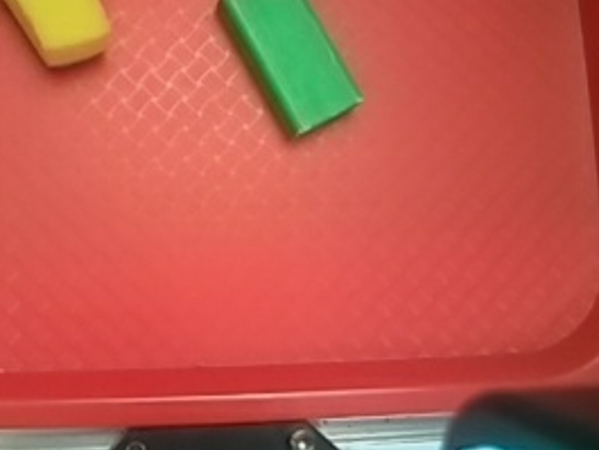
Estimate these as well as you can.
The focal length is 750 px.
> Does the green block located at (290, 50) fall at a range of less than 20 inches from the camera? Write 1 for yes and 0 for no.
1
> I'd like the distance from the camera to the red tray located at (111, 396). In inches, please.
It's about 10.4 inches away.
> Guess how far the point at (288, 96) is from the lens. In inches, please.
Close to 11.5 inches.
